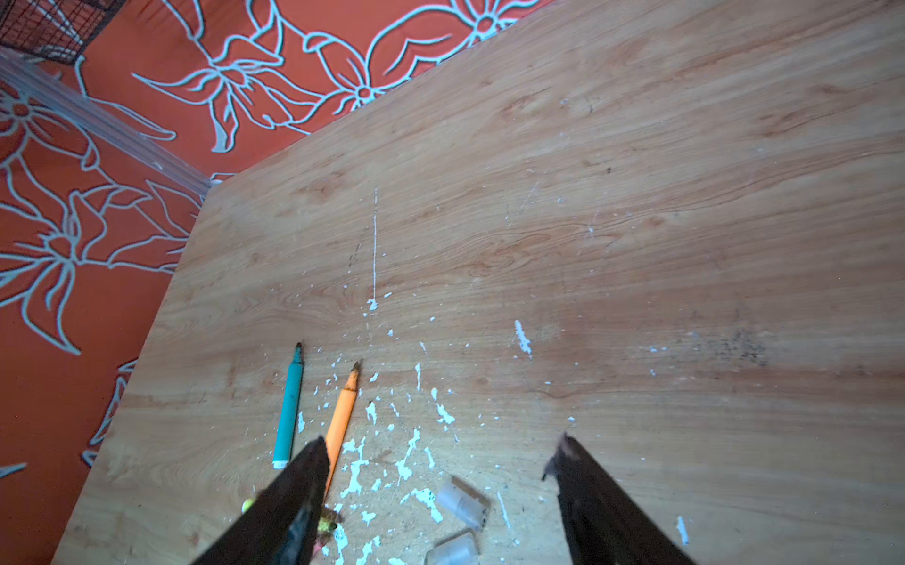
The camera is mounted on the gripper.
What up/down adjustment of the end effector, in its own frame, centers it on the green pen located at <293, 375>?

Down 17 cm

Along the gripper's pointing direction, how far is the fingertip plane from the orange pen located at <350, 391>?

About 17 cm

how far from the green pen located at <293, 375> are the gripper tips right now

About 32 cm

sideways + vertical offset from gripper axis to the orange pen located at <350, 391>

Left 9 cm, down 15 cm

